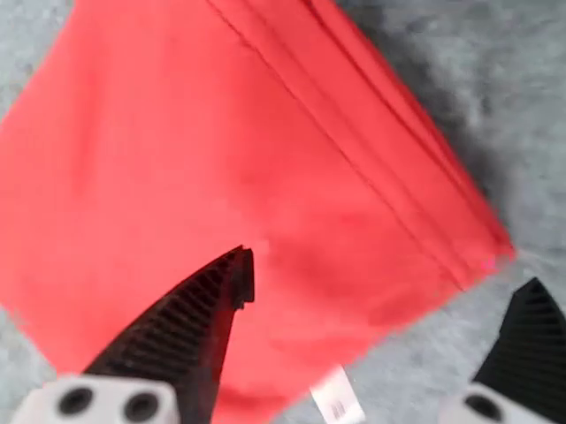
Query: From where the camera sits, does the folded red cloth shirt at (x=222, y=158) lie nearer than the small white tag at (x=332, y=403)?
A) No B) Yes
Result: B
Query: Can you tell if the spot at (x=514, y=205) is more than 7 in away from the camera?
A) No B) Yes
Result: A
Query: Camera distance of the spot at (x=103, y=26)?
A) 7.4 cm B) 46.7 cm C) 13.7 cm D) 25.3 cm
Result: C
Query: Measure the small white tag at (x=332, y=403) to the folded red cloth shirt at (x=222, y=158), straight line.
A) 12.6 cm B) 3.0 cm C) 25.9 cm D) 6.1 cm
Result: A
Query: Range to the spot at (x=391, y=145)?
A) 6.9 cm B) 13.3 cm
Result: B
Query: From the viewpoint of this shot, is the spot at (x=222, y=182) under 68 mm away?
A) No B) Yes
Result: A
